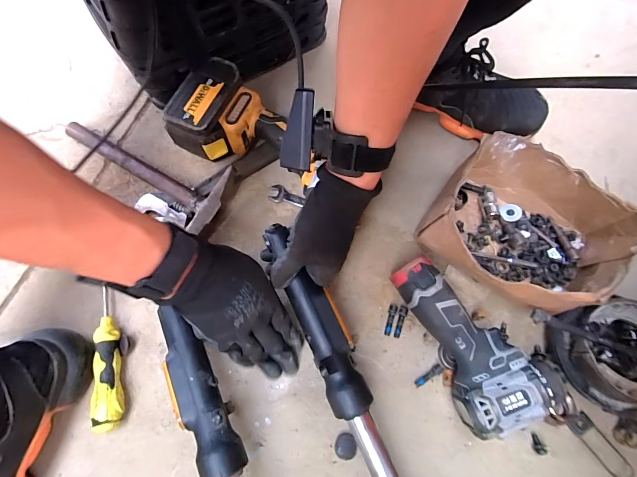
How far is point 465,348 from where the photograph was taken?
36.7cm

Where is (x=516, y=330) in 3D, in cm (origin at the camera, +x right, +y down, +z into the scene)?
(24.6, 11.4, 41.3)

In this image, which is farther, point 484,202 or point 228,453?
point 484,202

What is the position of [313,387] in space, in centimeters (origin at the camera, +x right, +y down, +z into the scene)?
(-0.6, 17.4, 38.9)

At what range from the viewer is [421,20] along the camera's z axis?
0.686 ft

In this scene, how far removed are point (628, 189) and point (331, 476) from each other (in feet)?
1.740

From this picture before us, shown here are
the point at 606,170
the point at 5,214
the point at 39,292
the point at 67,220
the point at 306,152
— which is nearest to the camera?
the point at 5,214

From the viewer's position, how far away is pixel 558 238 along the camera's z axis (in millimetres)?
435

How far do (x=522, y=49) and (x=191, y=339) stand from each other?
682 mm

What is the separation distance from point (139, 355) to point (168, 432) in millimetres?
94

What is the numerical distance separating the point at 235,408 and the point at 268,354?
2.93 inches

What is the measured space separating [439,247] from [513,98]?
0.244 m

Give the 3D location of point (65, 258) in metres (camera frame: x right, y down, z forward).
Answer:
(-0.159, 0.013, 0.210)

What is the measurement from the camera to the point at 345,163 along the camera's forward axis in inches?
10.88

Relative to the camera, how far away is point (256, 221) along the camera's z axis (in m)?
0.455

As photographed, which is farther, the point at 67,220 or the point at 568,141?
the point at 568,141

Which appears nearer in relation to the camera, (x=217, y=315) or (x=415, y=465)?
(x=217, y=315)

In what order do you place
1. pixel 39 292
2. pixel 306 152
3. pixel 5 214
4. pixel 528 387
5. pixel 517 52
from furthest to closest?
1. pixel 517 52
2. pixel 39 292
3. pixel 528 387
4. pixel 306 152
5. pixel 5 214

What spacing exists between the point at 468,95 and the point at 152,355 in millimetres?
514

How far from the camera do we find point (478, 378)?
0.356 metres

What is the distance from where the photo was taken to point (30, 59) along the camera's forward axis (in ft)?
1.670

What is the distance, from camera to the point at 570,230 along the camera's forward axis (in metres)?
0.441

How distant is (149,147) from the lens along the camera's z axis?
0.500 meters
